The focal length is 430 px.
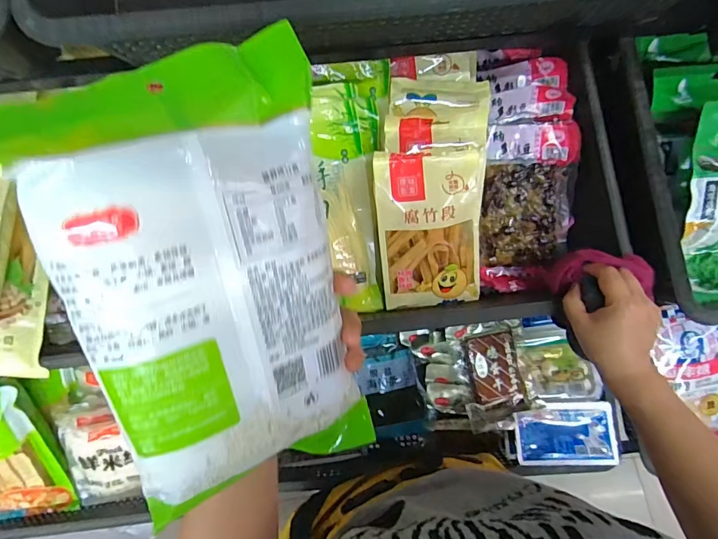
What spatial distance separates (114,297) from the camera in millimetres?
189

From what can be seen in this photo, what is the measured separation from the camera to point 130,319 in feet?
0.638

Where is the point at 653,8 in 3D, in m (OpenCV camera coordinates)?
(0.270, -0.239, 0.398)

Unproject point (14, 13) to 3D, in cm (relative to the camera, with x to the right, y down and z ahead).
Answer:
(-25.3, -18.8, 31.8)

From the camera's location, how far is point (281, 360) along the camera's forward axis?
9.46 inches

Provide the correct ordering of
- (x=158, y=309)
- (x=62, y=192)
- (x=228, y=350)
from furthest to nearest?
(x=228, y=350), (x=158, y=309), (x=62, y=192)

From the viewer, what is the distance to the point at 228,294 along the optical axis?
212 millimetres

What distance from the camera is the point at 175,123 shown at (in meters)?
0.193

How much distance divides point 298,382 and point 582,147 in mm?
481

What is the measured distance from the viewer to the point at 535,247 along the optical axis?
1.868ft

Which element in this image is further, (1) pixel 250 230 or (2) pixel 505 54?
(2) pixel 505 54

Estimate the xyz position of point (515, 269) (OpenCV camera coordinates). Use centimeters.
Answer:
(21.0, -0.1, 58.3)

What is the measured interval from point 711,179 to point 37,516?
1041 millimetres

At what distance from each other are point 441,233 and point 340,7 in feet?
0.903

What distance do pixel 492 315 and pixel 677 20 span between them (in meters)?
0.363

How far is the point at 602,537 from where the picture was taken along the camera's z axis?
25.8cm

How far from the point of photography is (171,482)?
0.236 m

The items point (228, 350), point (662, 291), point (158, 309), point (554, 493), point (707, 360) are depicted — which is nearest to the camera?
point (158, 309)

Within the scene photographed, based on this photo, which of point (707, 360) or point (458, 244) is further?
point (707, 360)

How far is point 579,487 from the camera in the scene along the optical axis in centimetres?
77.3

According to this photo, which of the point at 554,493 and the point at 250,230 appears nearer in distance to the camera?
the point at 250,230

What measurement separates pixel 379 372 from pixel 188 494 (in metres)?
0.530

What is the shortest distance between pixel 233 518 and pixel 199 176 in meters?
0.267
